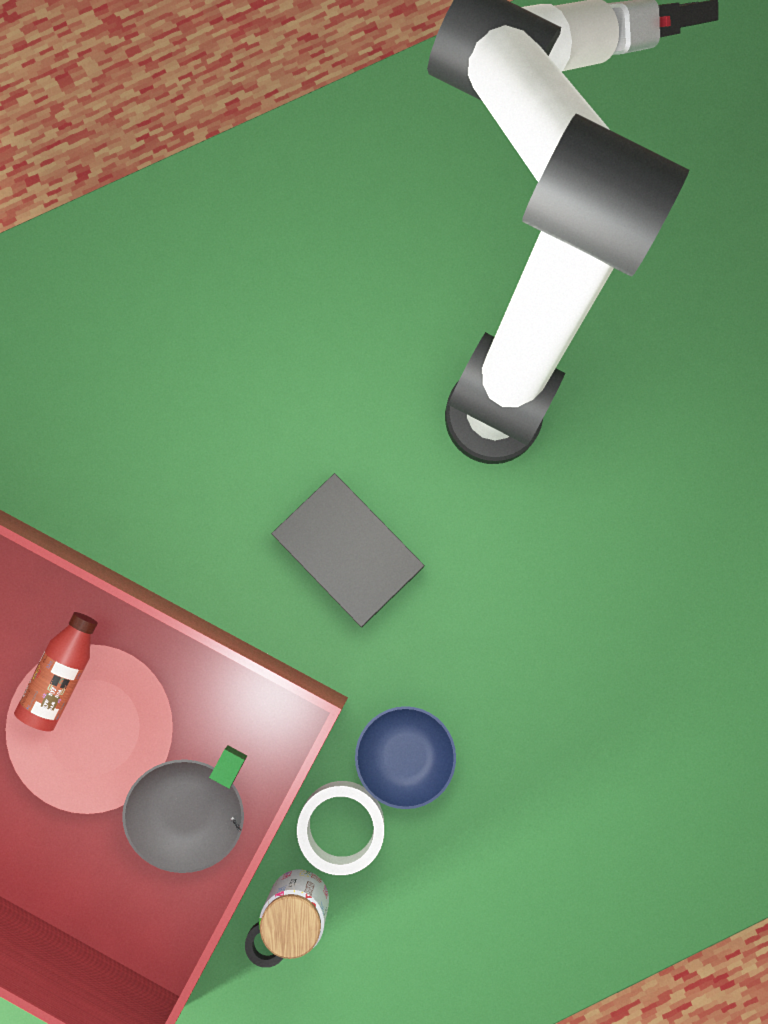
Looking through the camera, the plate seen at (x=95, y=736) is about 1.37 meters away.
Of the jar seen at (x=294, y=914) and point (x=298, y=398), the more distant from the viewpoint is point (x=298, y=398).
In this image, the depth of the bowl seen at (x=182, y=817) is roughly 1.36 meters.
The distance between the lens and the box seen at (x=348, y=550) is 1.35 meters.
Looking through the camera, point (x=246, y=955) is about 1.35 meters away.
Point (x=619, y=317) is at a depth of 1.43 meters.
